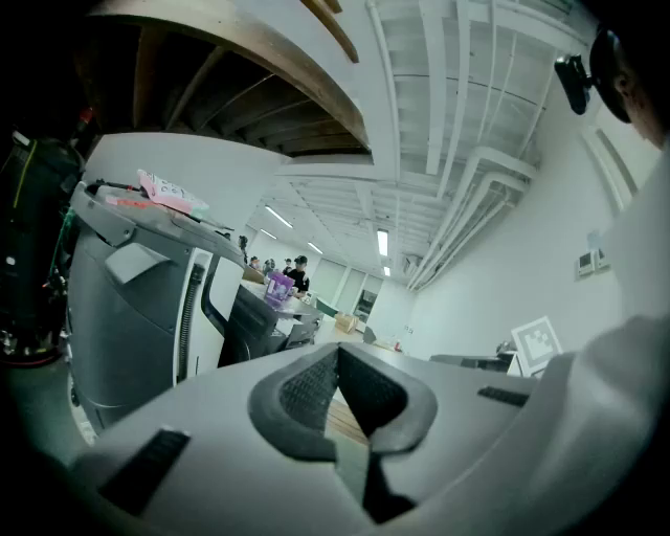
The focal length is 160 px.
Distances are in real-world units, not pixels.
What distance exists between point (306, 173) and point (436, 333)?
3147 mm

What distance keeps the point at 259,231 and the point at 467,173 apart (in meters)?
5.880

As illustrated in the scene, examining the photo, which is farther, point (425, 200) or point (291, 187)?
point (291, 187)

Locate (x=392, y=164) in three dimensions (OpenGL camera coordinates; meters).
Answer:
(0.549, 0.991, -1.346)

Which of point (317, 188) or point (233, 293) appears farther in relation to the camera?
point (317, 188)

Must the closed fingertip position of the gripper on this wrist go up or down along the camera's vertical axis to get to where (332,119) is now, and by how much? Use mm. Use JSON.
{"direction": "up", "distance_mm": 1155}

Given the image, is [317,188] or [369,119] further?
[317,188]

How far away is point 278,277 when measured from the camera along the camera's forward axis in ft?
3.190

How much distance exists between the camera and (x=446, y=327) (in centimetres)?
190.1

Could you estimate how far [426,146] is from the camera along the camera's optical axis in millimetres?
1178

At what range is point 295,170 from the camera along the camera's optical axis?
2.046m

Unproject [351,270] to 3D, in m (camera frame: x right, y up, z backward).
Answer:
(0.522, -0.157, -5.356)

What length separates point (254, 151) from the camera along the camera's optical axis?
150.7cm

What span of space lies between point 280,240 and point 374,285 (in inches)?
142.78

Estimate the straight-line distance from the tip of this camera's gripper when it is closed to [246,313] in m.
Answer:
0.908

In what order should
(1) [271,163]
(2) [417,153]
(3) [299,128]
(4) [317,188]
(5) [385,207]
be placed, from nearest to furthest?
(3) [299,128]
(2) [417,153]
(1) [271,163]
(5) [385,207]
(4) [317,188]

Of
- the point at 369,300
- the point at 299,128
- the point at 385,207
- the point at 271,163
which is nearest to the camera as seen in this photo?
the point at 299,128

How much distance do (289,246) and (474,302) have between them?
202.76 inches

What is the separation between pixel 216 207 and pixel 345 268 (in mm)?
4318

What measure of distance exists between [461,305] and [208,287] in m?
2.458

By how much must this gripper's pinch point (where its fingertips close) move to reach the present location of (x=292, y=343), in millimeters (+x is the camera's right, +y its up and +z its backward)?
(-232, -352, -647)

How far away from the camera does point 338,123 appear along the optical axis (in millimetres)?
1002

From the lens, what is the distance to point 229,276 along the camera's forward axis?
57.8 cm

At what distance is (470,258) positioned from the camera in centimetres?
185.6

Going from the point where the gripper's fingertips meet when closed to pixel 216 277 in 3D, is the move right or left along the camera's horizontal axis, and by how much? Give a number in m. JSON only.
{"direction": "left", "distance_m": 0.447}

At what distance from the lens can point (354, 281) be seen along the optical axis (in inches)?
206.51

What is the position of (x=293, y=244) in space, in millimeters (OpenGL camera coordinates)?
(-1473, 755, -5378)
